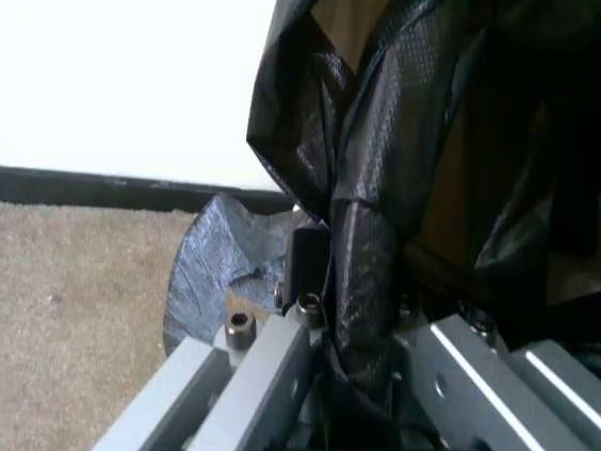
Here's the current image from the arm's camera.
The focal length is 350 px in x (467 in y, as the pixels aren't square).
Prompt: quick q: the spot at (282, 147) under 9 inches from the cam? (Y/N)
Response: Y

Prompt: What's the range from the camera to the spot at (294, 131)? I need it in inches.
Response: I'd say 4.3 inches.

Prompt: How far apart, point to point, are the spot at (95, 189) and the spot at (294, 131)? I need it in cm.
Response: I'd say 53.8 centimetres.

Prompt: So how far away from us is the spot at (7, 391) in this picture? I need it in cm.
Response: It's 42.7 centimetres away.

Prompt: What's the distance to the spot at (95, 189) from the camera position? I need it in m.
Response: It's about 0.542 metres away.

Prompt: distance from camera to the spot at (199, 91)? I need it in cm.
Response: Approximately 45.1 centimetres.

